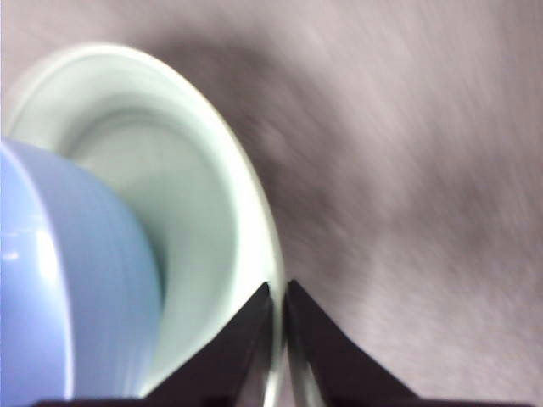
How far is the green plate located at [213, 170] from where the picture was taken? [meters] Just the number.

0.15

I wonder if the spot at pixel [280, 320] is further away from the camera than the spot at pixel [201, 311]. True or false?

False.

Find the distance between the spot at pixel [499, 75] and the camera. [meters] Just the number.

0.14

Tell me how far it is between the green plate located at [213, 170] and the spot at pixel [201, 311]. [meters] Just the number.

0.06

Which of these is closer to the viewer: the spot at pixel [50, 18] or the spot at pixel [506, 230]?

spot at pixel [506, 230]

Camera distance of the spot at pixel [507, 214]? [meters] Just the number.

0.14

